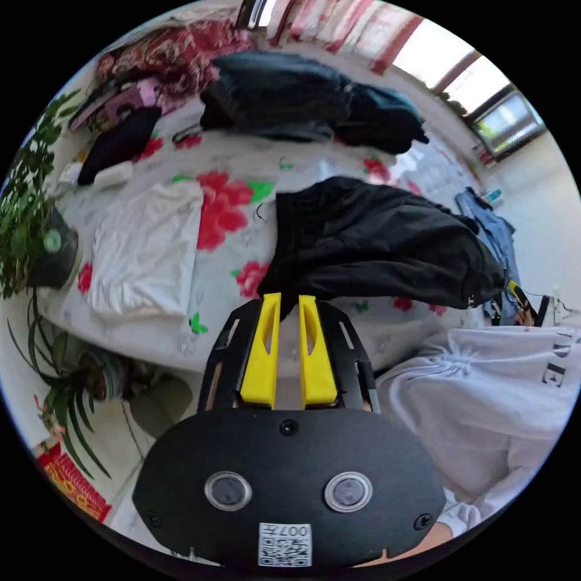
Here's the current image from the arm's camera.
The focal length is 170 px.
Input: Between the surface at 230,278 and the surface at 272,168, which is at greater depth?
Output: The surface at 272,168.
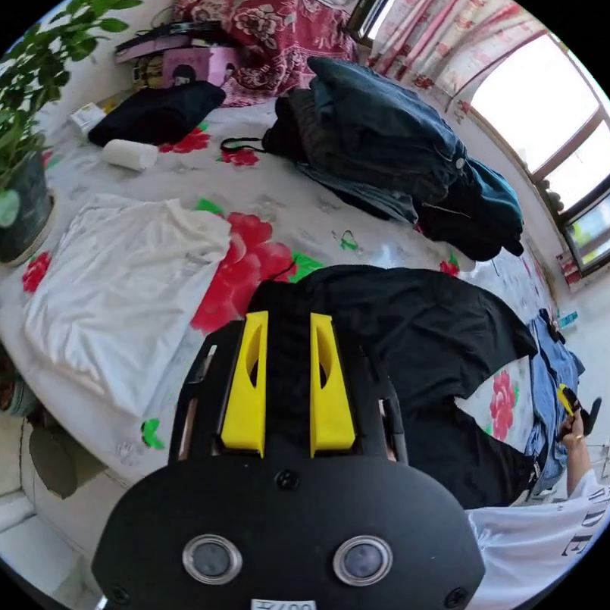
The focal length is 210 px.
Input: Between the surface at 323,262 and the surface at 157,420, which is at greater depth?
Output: The surface at 323,262.
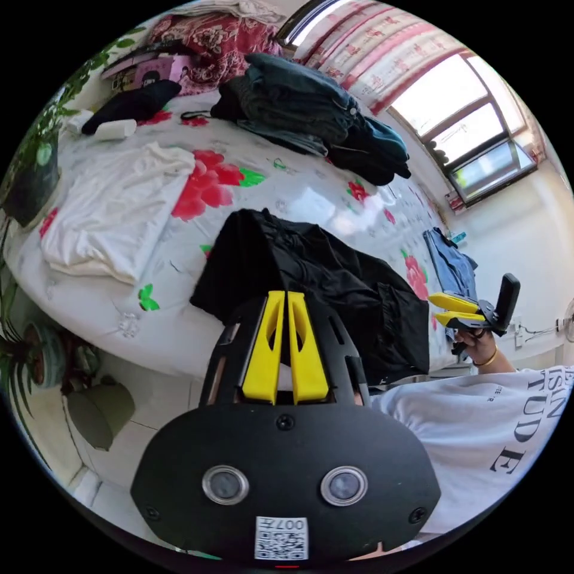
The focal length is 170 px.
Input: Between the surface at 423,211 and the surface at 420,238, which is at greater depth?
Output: The surface at 423,211.
